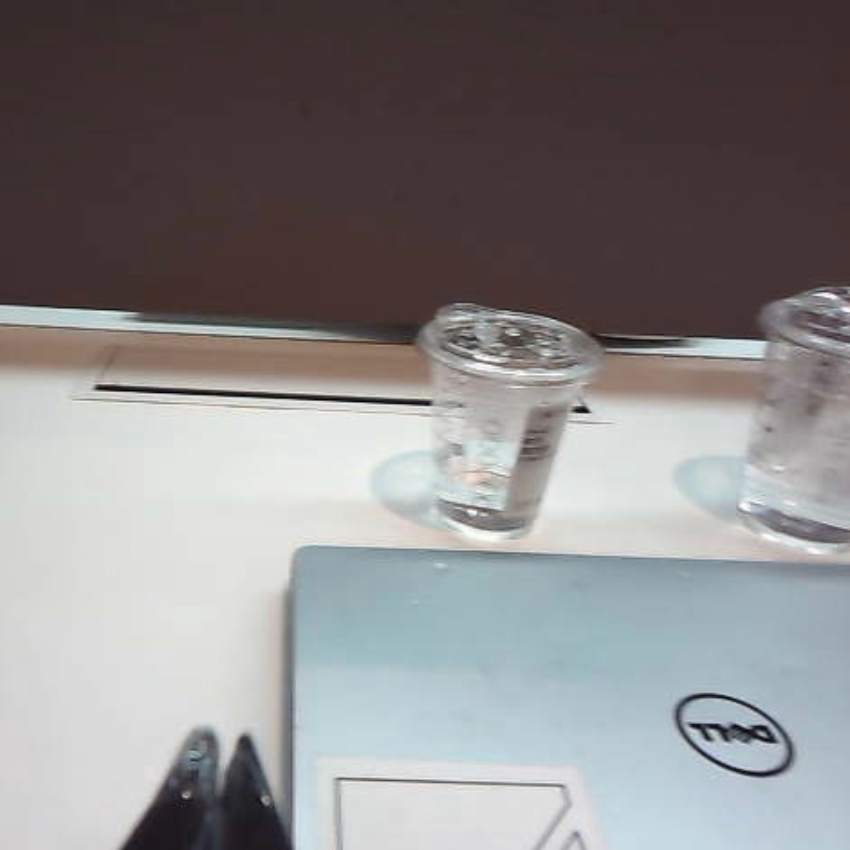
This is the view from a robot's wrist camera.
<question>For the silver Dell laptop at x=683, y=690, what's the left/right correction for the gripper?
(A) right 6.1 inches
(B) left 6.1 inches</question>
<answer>A</answer>
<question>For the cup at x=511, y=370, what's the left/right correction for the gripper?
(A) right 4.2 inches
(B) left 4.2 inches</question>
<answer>A</answer>
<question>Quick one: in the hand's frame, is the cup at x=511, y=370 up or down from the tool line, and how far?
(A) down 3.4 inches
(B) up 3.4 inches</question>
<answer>A</answer>
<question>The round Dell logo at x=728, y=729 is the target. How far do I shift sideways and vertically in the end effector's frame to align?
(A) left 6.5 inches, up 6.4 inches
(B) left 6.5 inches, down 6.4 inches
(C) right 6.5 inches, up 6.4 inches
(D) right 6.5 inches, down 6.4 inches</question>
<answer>D</answer>
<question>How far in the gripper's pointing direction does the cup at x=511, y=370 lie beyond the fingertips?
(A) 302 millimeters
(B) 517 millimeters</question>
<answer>A</answer>
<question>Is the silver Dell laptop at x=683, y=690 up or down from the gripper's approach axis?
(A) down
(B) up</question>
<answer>A</answer>
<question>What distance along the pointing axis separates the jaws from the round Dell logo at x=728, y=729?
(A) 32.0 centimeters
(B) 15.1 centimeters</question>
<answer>B</answer>
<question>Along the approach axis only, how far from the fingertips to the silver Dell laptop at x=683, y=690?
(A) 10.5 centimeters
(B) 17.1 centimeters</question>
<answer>B</answer>
